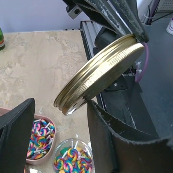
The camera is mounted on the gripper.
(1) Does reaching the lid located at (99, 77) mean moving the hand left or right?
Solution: For the lid located at (99, 77), it's right.
